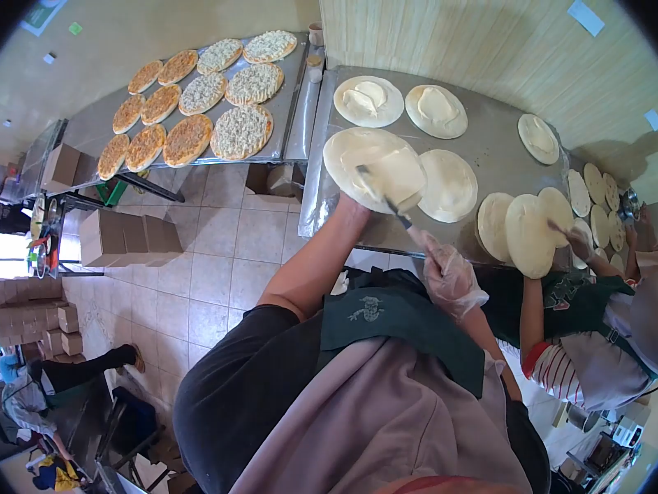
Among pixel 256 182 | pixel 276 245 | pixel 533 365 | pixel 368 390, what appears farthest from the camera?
pixel 276 245

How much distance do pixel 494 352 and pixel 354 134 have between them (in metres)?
0.450

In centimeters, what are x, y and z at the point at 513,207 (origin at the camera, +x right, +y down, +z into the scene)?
(42.2, -9.5, 46.2)

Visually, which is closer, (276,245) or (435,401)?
(435,401)

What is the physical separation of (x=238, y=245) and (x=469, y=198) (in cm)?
122.9

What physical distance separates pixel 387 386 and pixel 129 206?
205.5 centimetres

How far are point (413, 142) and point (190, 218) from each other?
138.5cm

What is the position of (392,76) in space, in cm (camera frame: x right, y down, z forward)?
(20.9, -56.3, 67.3)

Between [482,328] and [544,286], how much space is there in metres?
0.367

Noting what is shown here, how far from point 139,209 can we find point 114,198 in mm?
332

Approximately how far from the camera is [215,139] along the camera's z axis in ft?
2.130

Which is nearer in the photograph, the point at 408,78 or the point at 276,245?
the point at 408,78

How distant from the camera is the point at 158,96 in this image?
0.699 meters

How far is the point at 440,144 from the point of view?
634mm

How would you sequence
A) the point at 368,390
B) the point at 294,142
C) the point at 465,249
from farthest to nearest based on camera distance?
the point at 294,142
the point at 465,249
the point at 368,390

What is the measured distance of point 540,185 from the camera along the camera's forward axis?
0.590 metres

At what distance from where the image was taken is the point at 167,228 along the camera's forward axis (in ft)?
4.368

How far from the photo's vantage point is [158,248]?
1.196m

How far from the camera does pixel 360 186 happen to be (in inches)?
15.37

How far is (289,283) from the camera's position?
0.383 m

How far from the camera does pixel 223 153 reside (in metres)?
0.639

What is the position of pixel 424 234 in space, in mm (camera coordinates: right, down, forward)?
(148, -20, 372)

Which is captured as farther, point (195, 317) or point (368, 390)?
point (195, 317)
